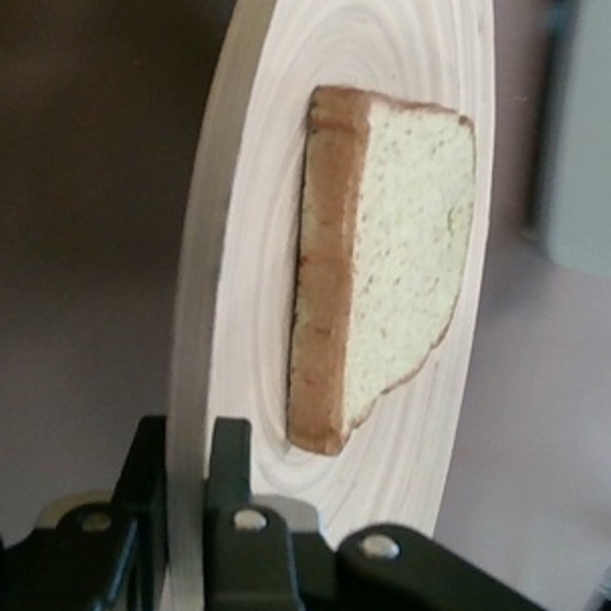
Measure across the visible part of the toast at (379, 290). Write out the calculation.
True size ≈ 10.5 cm
Endpoints: (369, 416), (395, 99)
Size in pixels = √((395 - 369)² + (416 - 99)²) = 318 px
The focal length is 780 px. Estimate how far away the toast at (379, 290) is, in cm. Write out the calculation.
Depth = focal length · true size / size in pixels = 780 · 10.5 / 318 = 25.8 cm
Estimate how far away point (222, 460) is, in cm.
14.0
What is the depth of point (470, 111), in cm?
33.1
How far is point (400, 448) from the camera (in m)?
0.321
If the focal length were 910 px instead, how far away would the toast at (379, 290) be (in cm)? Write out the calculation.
Depth = focal length · true size / size in pixels = 910 · 10.5 / 318 = 30.0 cm
